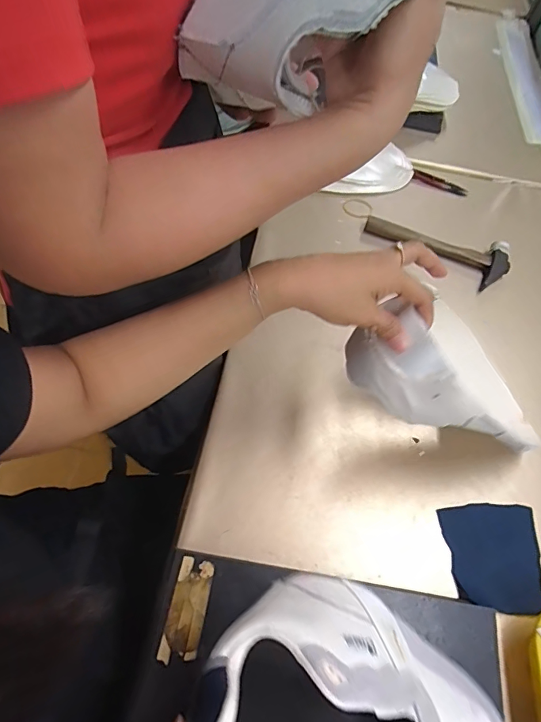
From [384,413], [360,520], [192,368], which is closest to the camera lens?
[192,368]

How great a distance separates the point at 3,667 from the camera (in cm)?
19.8

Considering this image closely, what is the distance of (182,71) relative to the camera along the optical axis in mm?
304

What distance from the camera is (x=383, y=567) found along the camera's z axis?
0.441 metres

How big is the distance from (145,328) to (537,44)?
46.56 inches

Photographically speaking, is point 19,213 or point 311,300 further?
point 311,300

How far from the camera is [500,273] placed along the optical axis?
641 mm

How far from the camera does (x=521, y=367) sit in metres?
0.591

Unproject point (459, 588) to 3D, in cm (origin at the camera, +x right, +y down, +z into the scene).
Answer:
(18.8, 22.5, 43.5)

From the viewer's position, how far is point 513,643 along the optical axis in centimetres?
42.0

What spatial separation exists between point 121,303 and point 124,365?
6.5 cm

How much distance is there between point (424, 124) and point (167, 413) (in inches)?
27.20

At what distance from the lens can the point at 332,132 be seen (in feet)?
0.899

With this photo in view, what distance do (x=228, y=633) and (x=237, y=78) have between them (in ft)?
1.237

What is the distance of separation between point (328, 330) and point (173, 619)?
1.179 feet

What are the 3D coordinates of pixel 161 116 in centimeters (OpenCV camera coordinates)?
(-8.1, -18.2, 32.6)

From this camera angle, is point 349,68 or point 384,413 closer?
point 349,68

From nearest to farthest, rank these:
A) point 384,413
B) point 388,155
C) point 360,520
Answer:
1. point 360,520
2. point 384,413
3. point 388,155

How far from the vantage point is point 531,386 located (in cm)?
57.6

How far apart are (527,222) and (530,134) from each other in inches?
9.71

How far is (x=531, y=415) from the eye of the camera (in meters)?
0.537

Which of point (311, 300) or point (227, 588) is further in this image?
point (227, 588)

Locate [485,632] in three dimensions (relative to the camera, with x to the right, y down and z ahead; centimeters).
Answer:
(19.8, 25.0, 40.5)
